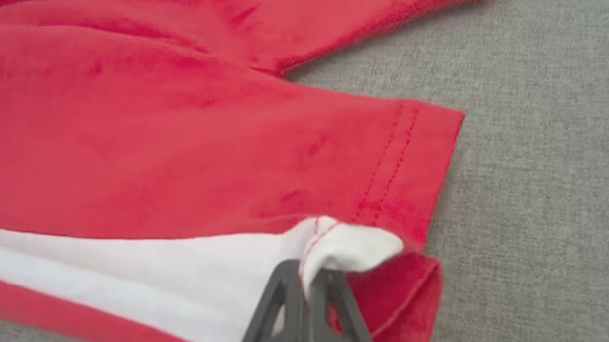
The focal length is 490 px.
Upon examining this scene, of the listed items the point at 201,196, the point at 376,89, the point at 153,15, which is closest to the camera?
the point at 201,196

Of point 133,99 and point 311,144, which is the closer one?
point 311,144

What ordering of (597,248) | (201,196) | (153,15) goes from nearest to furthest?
1. (597,248)
2. (201,196)
3. (153,15)

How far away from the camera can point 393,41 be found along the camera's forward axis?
0.187 meters

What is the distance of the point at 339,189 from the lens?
0.437 ft

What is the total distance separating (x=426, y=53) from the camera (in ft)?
0.588

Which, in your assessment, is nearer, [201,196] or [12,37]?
[201,196]

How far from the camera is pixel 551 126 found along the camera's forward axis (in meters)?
0.147

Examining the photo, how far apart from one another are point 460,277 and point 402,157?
0.036 metres

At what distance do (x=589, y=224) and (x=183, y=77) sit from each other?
13.5cm

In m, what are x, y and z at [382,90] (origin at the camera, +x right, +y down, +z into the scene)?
(0.027, -0.027, 0.170)

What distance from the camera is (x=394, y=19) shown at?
0.187 m

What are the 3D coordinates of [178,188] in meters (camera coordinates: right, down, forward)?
(-0.037, 0.005, 0.145)

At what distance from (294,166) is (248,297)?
4.2 centimetres

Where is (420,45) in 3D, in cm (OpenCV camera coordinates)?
(4.2, -4.6, 18.2)

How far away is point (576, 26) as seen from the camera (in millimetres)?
174

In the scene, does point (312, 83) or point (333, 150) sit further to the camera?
point (312, 83)

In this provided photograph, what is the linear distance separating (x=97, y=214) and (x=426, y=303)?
100 mm

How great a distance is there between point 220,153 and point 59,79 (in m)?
0.075

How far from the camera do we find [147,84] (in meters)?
0.174

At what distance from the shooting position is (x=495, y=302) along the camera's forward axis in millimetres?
119

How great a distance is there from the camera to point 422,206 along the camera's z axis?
0.418 ft
